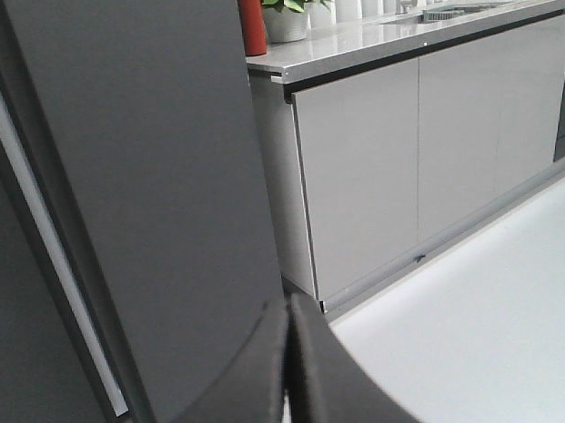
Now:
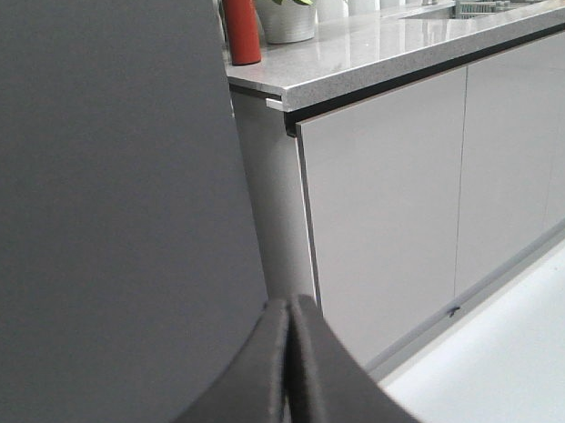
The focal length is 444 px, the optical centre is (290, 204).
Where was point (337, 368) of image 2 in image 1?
on the gripper
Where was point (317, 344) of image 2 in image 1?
on the gripper
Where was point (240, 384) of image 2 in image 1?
on the gripper
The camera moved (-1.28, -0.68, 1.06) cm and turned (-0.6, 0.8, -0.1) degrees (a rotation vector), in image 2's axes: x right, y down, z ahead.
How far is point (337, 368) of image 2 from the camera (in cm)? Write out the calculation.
In image 1: it moves with the camera, so can't triangulate
Estimated depth ≈ 8.0 cm
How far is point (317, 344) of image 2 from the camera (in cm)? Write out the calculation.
In image 1: it moves with the camera, so can't triangulate
Estimated depth ≈ 8.8 cm
